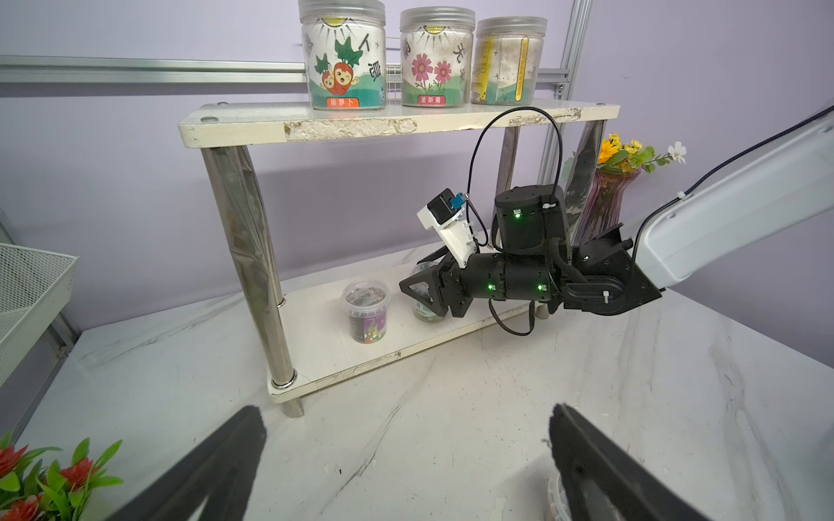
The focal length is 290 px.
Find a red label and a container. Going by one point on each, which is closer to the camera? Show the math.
Red label: at (334, 102), depth ≈ 29.0 cm
Container: at (343, 26), depth ≈ 26.2 cm
Depths: 26.2 < 29.0
Closer to the camera: container
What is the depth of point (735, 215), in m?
0.24
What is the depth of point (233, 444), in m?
0.08
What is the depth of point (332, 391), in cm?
43.0
